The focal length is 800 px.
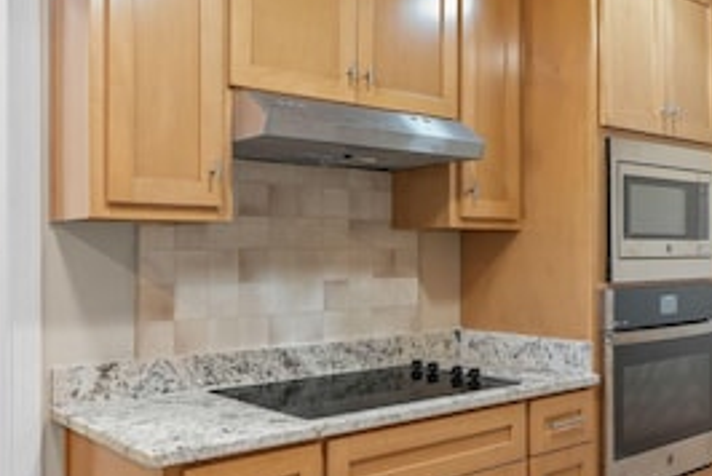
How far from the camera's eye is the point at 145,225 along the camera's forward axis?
91.2 inches

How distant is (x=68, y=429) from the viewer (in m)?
2.13

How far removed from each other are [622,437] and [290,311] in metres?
1.21

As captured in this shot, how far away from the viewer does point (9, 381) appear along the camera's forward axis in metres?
2.11

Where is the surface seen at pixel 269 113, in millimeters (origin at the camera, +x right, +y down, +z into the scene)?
(-212, -311, 2076)

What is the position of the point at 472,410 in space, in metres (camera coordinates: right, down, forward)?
(0.33, 0.49, 2.22)

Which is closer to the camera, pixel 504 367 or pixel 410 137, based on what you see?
pixel 410 137

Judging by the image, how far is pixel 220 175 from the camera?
83.7 inches

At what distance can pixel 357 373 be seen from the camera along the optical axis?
107 inches

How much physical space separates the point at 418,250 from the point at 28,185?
1.36 metres

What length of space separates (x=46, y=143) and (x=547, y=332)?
1.67 meters

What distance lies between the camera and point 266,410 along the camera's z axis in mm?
2076

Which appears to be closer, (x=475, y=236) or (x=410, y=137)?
(x=410, y=137)

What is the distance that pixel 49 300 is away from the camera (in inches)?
85.0

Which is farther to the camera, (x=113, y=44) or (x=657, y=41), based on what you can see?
(x=657, y=41)

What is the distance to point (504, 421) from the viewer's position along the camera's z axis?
90.8 inches

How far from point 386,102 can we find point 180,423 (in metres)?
1.11

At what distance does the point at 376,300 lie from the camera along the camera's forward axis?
111 inches

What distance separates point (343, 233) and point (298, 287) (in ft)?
0.84

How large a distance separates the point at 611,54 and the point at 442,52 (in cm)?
61

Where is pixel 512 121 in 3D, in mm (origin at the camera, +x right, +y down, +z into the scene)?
(560, -408, 2813)
